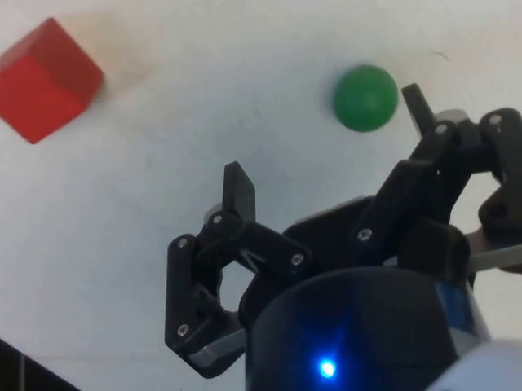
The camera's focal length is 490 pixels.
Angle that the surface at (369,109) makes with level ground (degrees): 12
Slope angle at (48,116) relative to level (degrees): 1
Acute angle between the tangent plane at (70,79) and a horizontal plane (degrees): 90
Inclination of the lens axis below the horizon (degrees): 47
